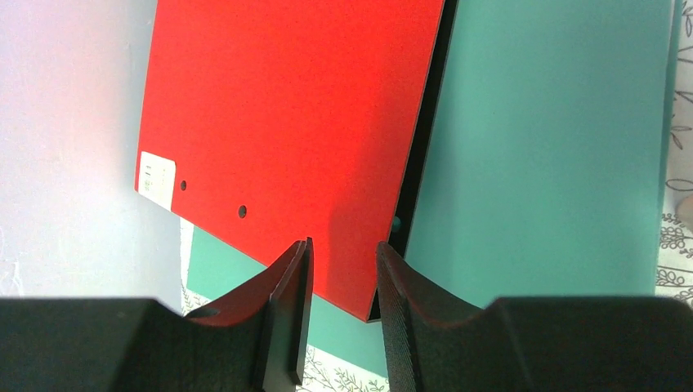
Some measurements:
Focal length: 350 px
Estimate the distance between the fingertips and the red folder. Answer in a sentence. -> Right now, the red folder is 0.111 m from the gripper tips.
